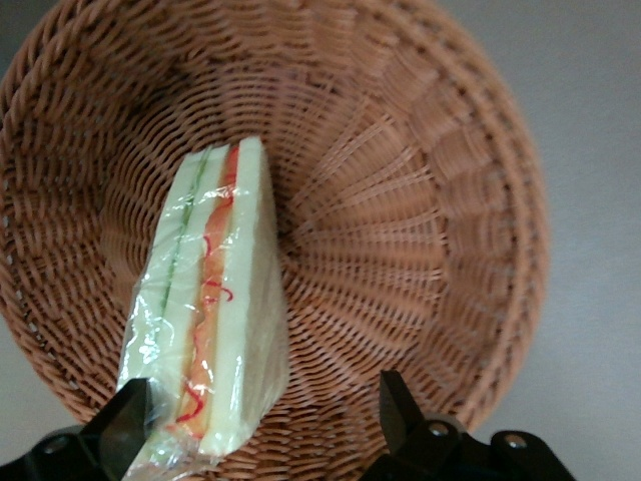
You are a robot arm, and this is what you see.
### Please verify whether the lens is less than 8 centimetres from point (224, 413). (Y/N)
N

### Give me the range from the camera to the reddish-brown wicker basket seen at (422, 199). Report lengths in centimeters. Round it.
21

### So is the sandwich seen at (208, 312) further from the camera than 30 centimetres, would you say? (Y/N)
N

### distance from the reddish-brown wicker basket seen at (422, 199) to point (224, 413)? Report lengths in centimeters. Round it.
15

### The sandwich seen at (208, 312) and point (612, 317): distance? Report lengths in centimeters. Round it.
23

### Is point (311, 187) more than 30 centimetres from where the picture was taken? (Y/N)
N

### How far is point (569, 86) from me, looking through this camera? Report lengths in centimeters. Round it.
20

### Depth reading at point (55, 313)? Report lengths in centimeters. Round it.
24

